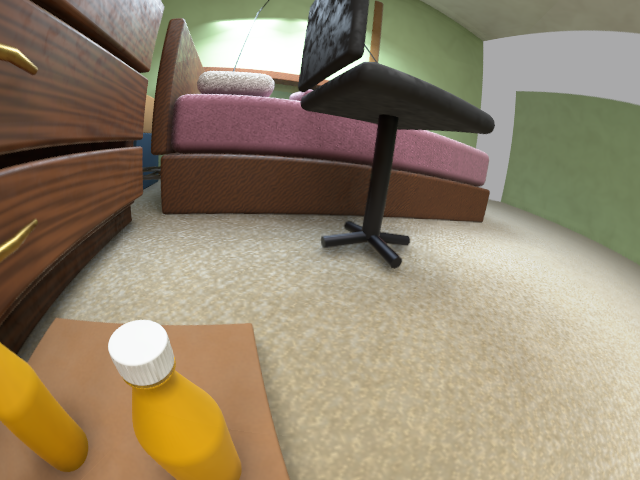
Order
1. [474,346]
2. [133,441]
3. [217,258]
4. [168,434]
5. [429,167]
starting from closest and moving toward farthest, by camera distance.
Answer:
[168,434], [133,441], [474,346], [217,258], [429,167]

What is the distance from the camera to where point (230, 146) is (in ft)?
3.39

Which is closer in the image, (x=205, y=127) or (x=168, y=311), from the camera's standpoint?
(x=168, y=311)

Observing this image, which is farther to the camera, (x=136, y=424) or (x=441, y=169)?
(x=441, y=169)

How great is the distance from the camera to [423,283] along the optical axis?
0.70 meters

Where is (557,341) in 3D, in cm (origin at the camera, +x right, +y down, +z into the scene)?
(64.6, 27.6, 42.1)

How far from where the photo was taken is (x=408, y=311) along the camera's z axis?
1.831ft

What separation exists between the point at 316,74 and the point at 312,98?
10.7 cm

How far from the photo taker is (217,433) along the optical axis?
0.12 m

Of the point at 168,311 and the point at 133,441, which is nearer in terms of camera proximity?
the point at 133,441

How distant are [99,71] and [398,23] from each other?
10.403 ft

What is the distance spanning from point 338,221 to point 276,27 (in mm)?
2144

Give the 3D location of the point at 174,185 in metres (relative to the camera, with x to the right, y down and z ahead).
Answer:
(-0.653, -0.245, 0.977)

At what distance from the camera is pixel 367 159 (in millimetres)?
1274

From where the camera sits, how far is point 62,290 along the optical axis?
376mm

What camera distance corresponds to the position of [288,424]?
0.27 m

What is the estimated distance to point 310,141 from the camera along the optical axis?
1.14 metres

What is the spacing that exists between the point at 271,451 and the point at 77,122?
0.67 m

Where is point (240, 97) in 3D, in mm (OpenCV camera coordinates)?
(-361, -647, 972)

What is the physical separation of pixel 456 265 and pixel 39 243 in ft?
3.90

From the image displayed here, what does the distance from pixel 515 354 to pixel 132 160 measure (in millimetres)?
1237

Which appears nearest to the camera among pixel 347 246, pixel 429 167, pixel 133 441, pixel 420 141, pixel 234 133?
pixel 133 441

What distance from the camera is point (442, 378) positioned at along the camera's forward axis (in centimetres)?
36.0
